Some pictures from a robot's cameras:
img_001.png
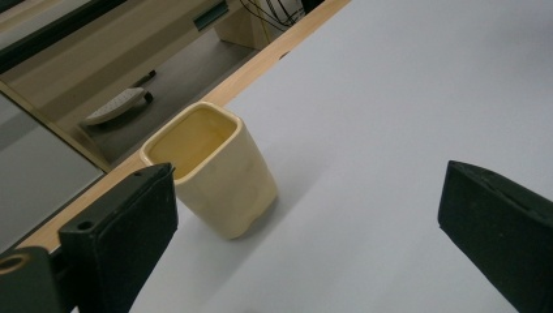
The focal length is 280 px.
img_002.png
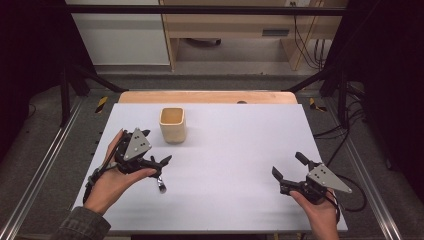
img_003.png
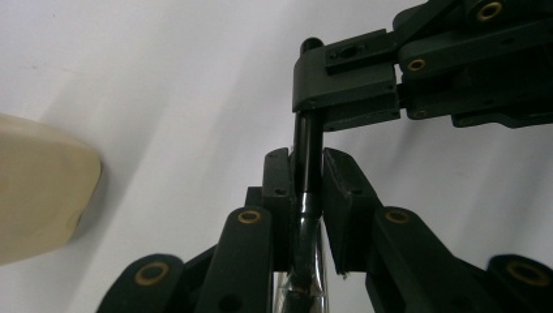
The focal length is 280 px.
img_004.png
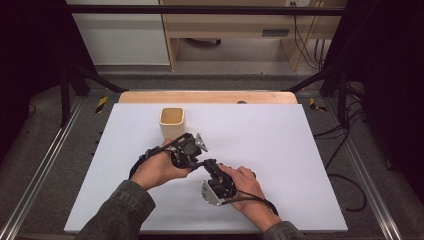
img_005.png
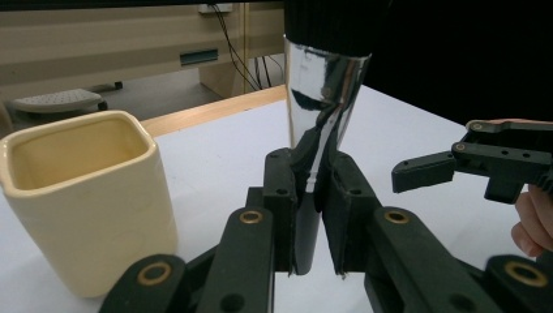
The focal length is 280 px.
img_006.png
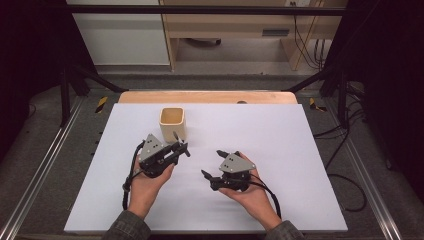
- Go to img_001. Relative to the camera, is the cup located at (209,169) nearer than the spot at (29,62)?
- Yes
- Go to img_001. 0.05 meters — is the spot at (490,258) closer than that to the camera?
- No
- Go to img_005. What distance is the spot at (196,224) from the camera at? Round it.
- Approximately 0.27 meters
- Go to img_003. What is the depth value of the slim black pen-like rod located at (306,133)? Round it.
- Approximately 0.10 meters
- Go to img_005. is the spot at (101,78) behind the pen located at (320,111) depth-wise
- Yes
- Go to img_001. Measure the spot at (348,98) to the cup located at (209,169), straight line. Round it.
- Approximately 0.23 meters
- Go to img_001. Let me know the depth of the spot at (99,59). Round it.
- Approximately 1.20 meters
